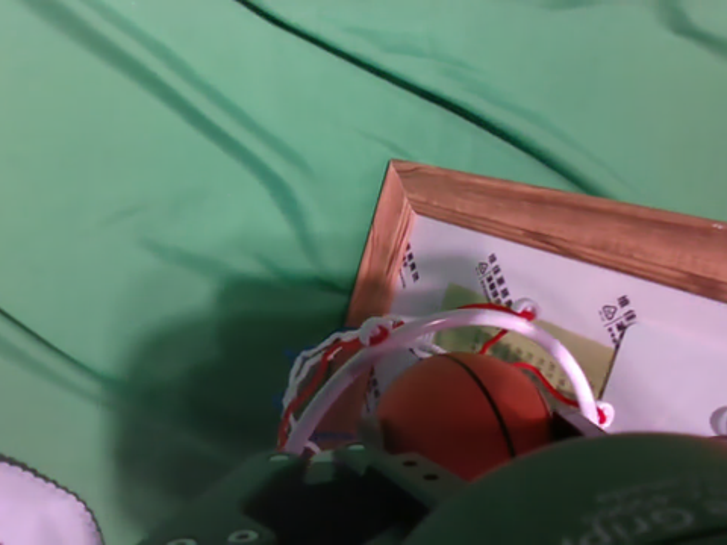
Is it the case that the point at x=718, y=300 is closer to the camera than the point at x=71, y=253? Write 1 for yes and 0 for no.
1
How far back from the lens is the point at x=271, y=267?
0.429 meters or so.
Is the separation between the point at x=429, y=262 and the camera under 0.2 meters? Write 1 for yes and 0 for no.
0
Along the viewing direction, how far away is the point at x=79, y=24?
Somewhere near 0.377 meters.
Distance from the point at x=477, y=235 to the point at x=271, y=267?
~0.133 meters
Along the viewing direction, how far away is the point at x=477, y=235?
0.376 meters.
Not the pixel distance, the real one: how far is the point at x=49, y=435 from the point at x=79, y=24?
Close to 0.239 meters.
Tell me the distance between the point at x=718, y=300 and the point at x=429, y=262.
That's roughly 0.169 meters.
